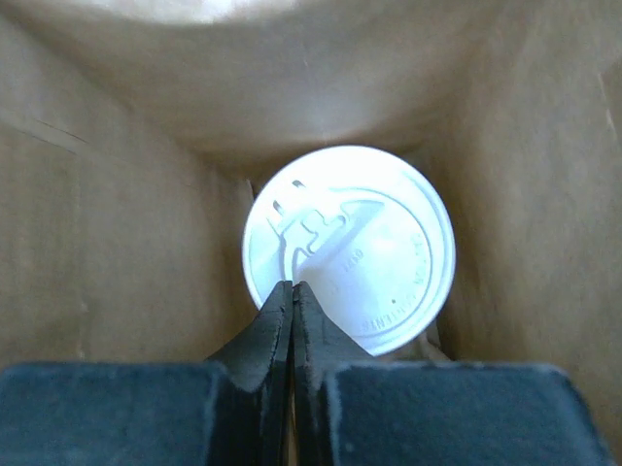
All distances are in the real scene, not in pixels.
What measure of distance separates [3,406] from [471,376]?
37 mm

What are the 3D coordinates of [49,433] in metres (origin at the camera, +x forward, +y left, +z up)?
(0.030, 0.019, -0.015)

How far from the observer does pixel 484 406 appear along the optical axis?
3.2 cm

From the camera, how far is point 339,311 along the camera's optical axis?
162 millimetres

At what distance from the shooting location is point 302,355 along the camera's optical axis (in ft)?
0.273

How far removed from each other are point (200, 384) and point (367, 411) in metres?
0.013

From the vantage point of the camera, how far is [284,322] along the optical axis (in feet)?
0.339

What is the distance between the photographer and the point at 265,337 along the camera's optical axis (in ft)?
0.303

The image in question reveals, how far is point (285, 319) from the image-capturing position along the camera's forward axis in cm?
10.6

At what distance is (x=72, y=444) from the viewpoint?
29 millimetres

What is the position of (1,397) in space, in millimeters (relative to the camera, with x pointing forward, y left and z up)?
(31, 24, -13)

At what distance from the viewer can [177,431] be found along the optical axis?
3.0 cm

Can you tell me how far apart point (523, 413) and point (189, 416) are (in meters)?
0.025

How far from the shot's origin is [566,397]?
0.033 meters

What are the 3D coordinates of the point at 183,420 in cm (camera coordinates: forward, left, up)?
(3.1, 1.0, -1.4)
